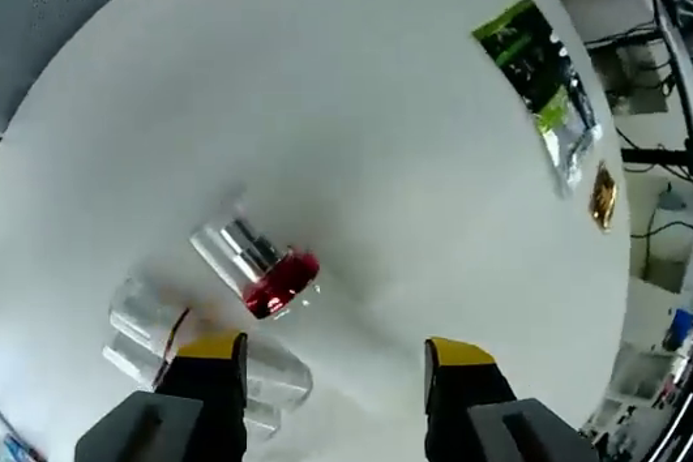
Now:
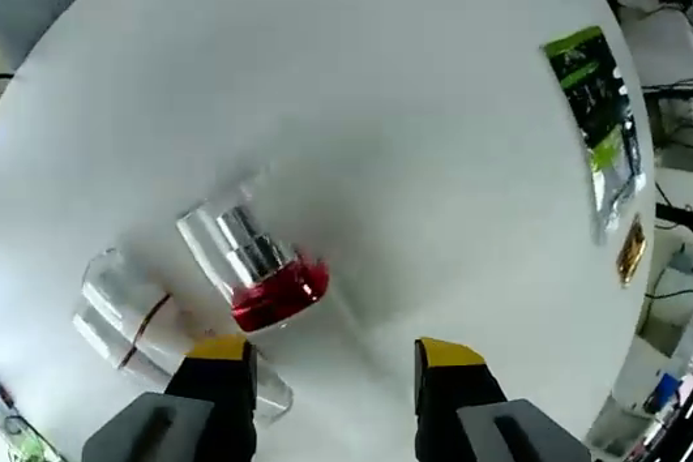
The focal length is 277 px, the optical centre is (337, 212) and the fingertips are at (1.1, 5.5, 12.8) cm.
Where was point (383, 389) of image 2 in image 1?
[390, 359]
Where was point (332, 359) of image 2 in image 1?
[337, 336]
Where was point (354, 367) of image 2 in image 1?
[360, 341]
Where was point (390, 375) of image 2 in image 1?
[394, 344]
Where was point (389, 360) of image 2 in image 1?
[389, 330]
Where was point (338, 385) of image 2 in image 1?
[349, 361]
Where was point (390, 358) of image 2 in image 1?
[390, 328]
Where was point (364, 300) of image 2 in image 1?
[355, 279]
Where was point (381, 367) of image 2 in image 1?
[384, 337]
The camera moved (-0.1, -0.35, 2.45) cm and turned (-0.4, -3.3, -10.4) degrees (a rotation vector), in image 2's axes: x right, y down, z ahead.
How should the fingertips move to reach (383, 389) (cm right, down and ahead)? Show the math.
Same point in image 1: (390, 359)
Lens distortion: too large to triangulate
Depth ≈ 14.3 cm
Right of the camera ≈ 2.8 cm
Down from the camera ≈ 10.9 cm
Offset = (right, down, depth) − fingertips = (2.8, 10.9, 14.3) − (1.1, 5.5, 12.8) = (1.7, 5.4, 1.5) cm
Is that point where the fingertips would close? no
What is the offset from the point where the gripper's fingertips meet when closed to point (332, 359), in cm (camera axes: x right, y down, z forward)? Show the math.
Same point in image 1: (337, 336)
Lens distortion: too large to triangulate
Depth ≈ 13.4 cm
Right of the camera ≈ -0.3 cm
Down from the camera ≈ 7.9 cm
Offset = (right, down, depth) − fingertips = (-0.3, 7.9, 13.4) − (1.1, 5.5, 12.8) = (-1.4, 2.4, 0.6) cm
Is that point where the fingertips would close? no
